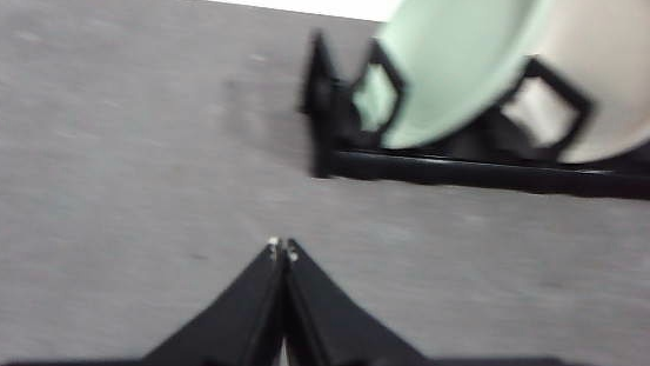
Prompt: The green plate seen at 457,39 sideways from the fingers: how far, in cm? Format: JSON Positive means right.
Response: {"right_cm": 14.3}

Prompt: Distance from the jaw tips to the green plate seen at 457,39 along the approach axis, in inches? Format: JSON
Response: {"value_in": 12.8}

